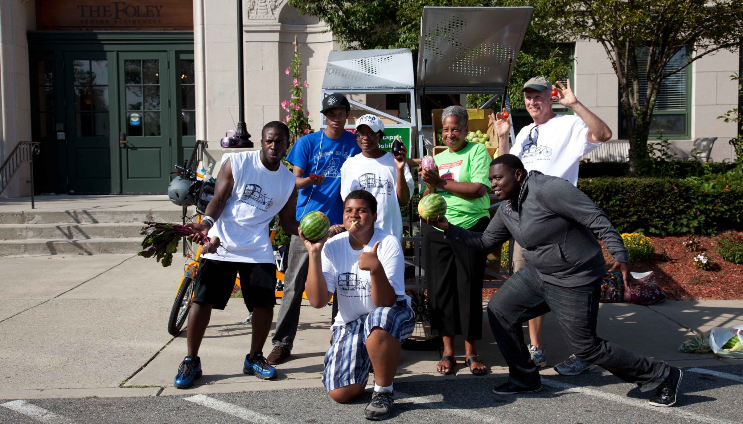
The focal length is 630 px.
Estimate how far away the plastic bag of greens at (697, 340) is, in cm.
519.9
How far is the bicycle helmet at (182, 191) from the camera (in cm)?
625.0
